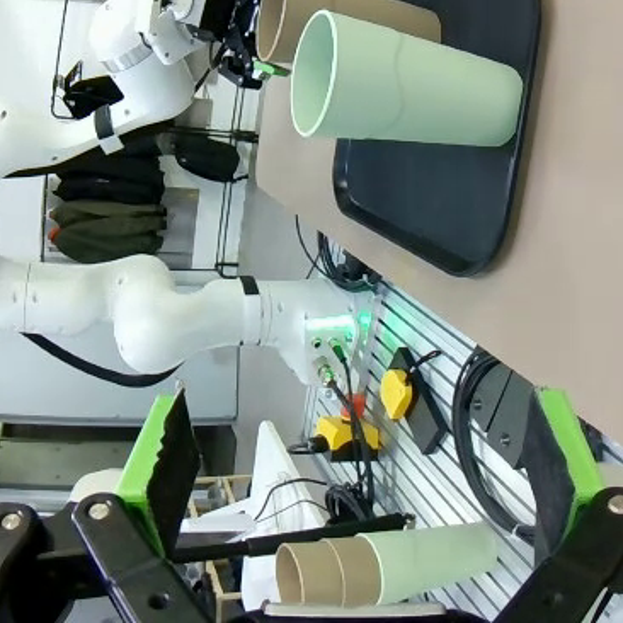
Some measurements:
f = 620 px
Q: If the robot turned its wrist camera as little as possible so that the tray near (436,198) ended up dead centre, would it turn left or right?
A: right
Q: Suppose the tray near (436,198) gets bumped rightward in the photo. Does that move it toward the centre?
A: no
